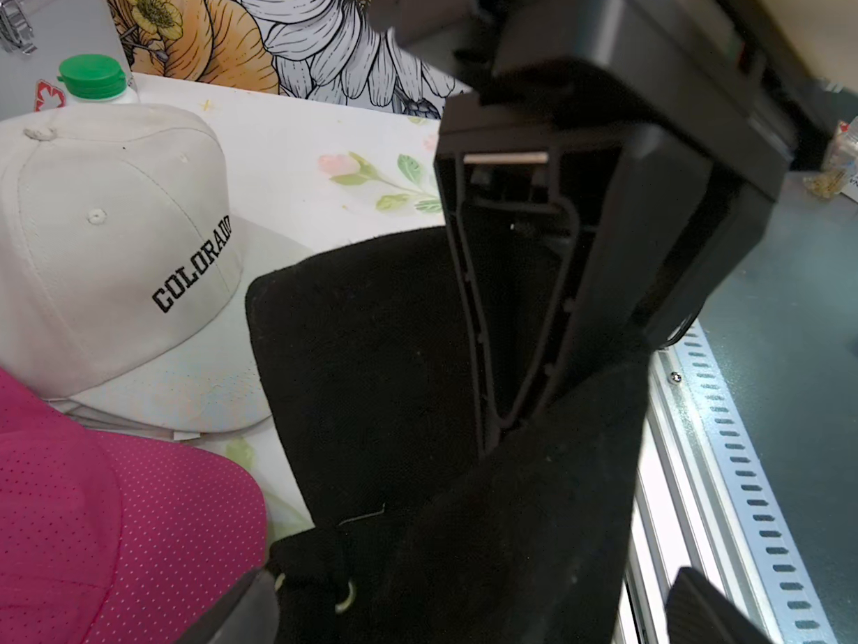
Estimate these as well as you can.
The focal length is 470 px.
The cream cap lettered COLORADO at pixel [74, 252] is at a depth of 25.4 centimetres.
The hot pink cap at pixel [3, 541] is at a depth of 20.0 centimetres.
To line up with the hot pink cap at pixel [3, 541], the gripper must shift left.
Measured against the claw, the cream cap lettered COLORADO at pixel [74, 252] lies left.
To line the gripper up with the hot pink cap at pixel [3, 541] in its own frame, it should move 20.2 centimetres left and 7.8 centimetres down.
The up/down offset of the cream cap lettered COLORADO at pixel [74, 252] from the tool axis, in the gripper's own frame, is 0.9 centimetres up.
